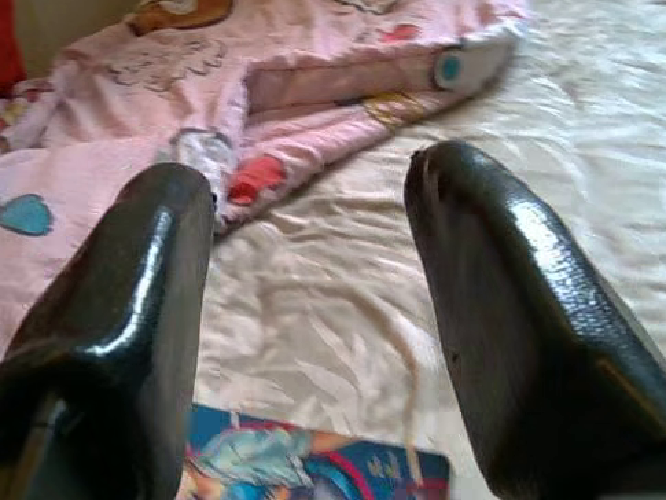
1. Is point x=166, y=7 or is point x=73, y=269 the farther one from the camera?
Point x=166, y=7.
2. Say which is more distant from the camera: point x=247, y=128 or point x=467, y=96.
Point x=467, y=96.
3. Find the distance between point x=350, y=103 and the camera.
About 0.648 m.
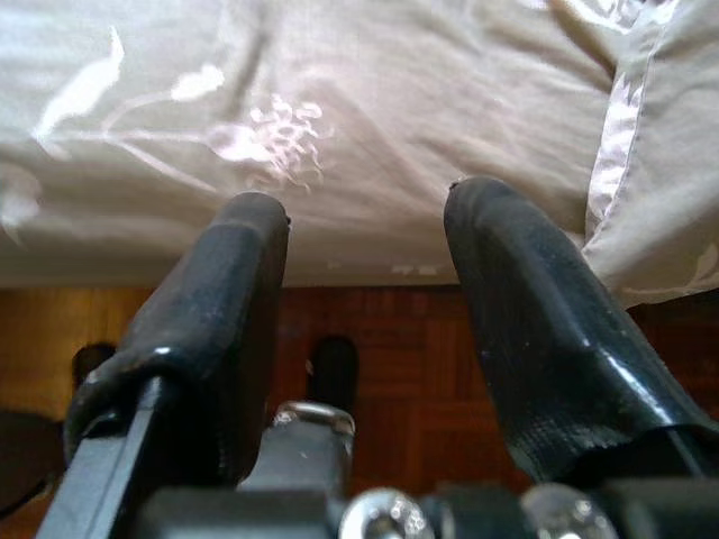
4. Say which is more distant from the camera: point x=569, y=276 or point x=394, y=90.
Point x=394, y=90.
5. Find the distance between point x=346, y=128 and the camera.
About 0.268 m.
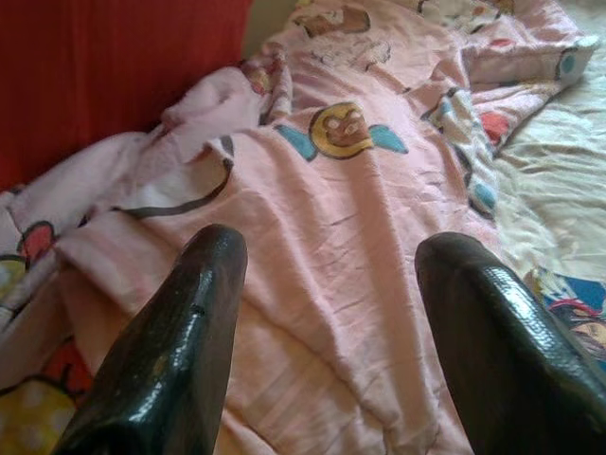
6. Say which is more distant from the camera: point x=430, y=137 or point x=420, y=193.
Point x=430, y=137.
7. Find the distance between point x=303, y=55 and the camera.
About 0.683 m.
